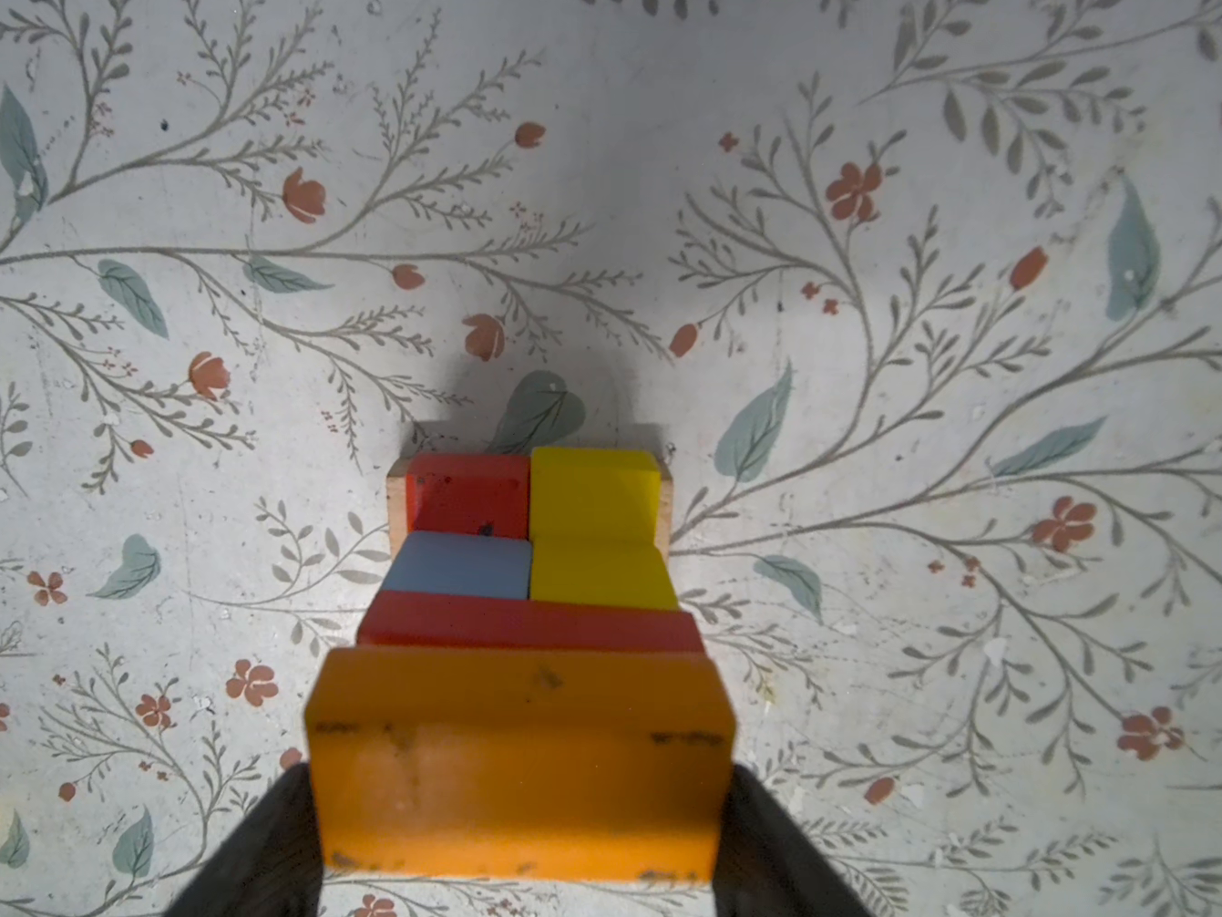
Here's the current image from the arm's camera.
Operator: What does the orange brick @ x=488, y=763 measure lengthwise (inches)? Tell me briefly.
Robot: Estimated 2 inches.
Operator: Compute the depth of the top yellow cube @ x=591, y=489 in camera coordinates. Answer in inches. Tell me briefly.
Robot: It's 6 inches away.
Operator: For the log: distance between the top yellow cube @ x=591, y=489 and the orange brick @ x=488, y=763 (inches)? Tell me briefly.
Robot: Approximately 3 inches.
